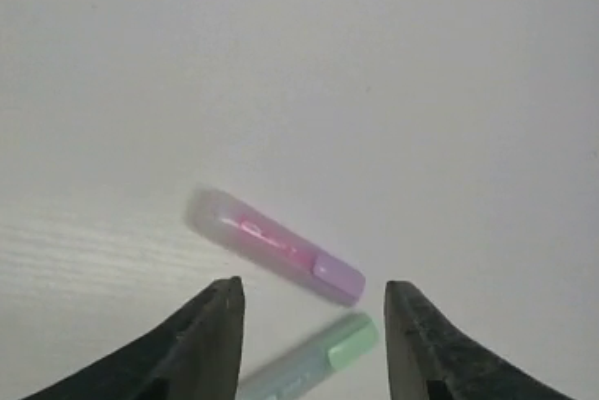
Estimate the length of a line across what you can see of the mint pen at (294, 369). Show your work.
Actual span ≈ 2.6 cm
Edge pixels: (283, 353), (308, 391)
Apparent span = √((308 - 283)² + (391 - 353)²) = 45 px
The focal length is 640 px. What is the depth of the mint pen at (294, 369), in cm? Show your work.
Distance = focal length × actual span / apparent span = 640 × 2.6 / 45 = 37.0 cm
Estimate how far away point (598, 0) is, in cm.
64.5
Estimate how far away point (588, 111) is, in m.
0.620
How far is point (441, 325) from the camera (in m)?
0.109
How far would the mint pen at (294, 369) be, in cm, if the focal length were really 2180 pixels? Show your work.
Distance = focal length × actual span / apparent span = 2180 × 2.6 / 45 = 126.0 cm
